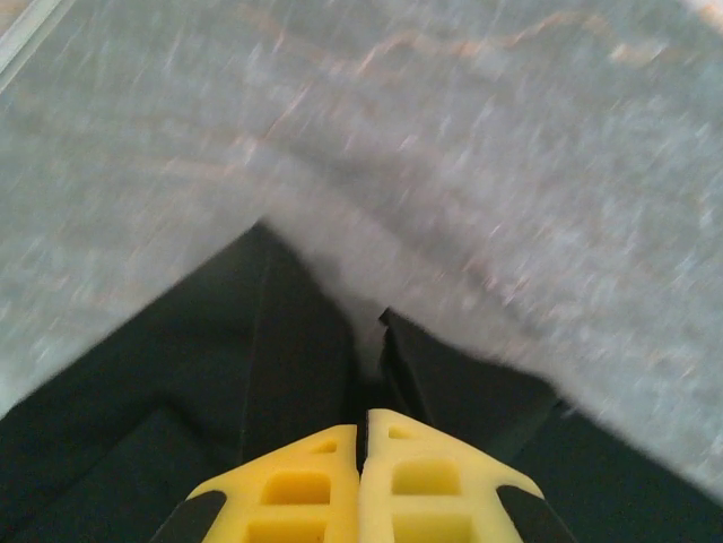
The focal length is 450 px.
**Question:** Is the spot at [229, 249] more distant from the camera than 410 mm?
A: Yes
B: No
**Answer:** B: No

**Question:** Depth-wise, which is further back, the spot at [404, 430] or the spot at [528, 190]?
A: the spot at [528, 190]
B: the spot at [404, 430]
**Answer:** A: the spot at [528, 190]

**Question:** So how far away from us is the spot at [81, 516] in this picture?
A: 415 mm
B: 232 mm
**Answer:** B: 232 mm

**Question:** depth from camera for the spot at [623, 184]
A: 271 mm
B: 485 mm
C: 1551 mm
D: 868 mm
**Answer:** A: 271 mm

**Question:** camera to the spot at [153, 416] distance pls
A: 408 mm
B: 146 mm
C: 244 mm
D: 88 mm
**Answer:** C: 244 mm

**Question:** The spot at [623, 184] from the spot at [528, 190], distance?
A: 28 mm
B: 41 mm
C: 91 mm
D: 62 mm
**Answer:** D: 62 mm

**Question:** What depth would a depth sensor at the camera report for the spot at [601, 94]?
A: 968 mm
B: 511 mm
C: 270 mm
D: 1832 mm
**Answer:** C: 270 mm

